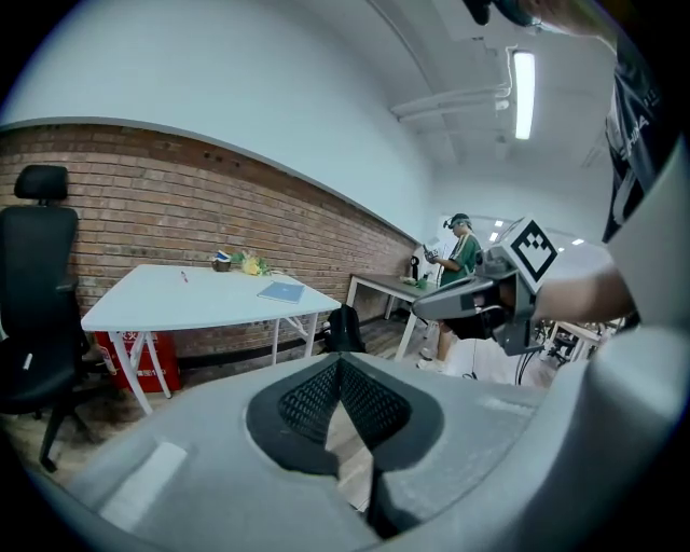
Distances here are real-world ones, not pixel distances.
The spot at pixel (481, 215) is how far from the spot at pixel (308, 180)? 3.03 metres
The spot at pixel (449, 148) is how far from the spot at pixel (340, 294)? 3.05 metres
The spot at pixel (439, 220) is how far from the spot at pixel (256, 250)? 3.21 metres
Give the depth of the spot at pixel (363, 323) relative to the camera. 2.26 metres
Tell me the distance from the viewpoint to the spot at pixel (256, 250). 1.03 metres
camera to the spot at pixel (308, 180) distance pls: 1.10 metres
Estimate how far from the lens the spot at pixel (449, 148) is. 2.09 metres
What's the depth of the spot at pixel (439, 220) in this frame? 2.85 metres
